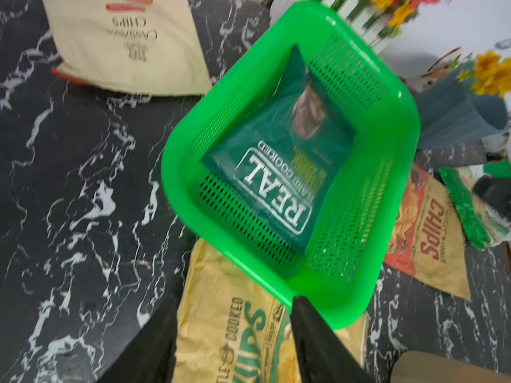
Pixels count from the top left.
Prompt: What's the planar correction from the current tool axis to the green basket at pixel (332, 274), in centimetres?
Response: 11.9 cm right, 12.6 cm down

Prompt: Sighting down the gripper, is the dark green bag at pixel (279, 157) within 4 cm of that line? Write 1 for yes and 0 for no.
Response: 0

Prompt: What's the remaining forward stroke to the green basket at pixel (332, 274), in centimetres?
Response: 13.1 cm

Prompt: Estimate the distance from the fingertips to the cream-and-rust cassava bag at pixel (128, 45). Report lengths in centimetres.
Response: 33.9 cm

